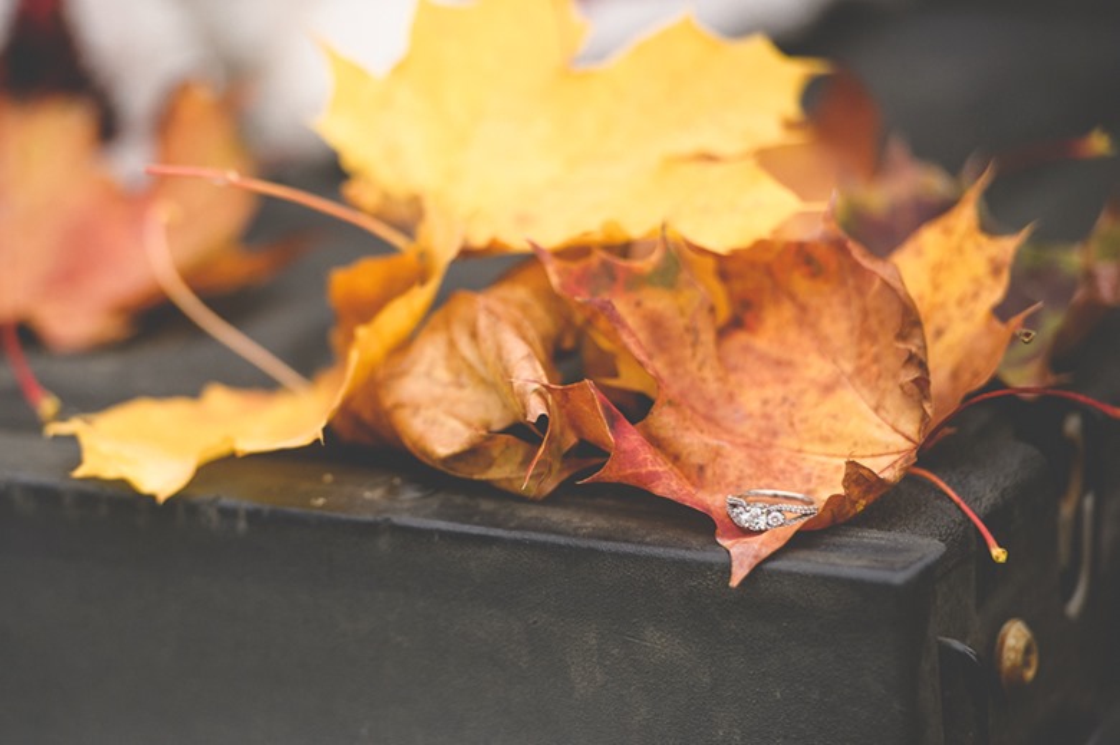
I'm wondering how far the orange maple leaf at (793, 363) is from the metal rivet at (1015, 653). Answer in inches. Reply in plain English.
As the crow flies, the metal rivet at (1015, 653) to the orange maple leaf at (793, 363) is 3.1 inches.
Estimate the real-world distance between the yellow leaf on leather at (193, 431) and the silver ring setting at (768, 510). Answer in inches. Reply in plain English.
Between the yellow leaf on leather at (193, 431) and the silver ring setting at (768, 510), the distance is 6.1 inches.
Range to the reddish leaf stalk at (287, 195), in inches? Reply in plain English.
The estimated depth of the reddish leaf stalk at (287, 195) from the camera is 16.3 inches.
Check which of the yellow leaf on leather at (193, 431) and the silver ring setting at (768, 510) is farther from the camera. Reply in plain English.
Given the yellow leaf on leather at (193, 431) and the silver ring setting at (768, 510), the farther one from the lens is the yellow leaf on leather.
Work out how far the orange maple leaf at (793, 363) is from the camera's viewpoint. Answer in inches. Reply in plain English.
From the lens, the orange maple leaf at (793, 363) is about 15.1 inches away.
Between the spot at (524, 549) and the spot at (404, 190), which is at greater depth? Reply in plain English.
Between the spot at (524, 549) and the spot at (404, 190), the more distant from the lens is the spot at (404, 190).
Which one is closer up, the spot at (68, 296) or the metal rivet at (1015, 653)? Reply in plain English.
Of the spot at (68, 296) and the metal rivet at (1015, 653), nearest the camera position is the metal rivet at (1015, 653).
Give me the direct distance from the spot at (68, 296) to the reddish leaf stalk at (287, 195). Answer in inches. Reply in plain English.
The distance separating the spot at (68, 296) and the reddish leaf stalk at (287, 195) is roughly 5.7 inches.
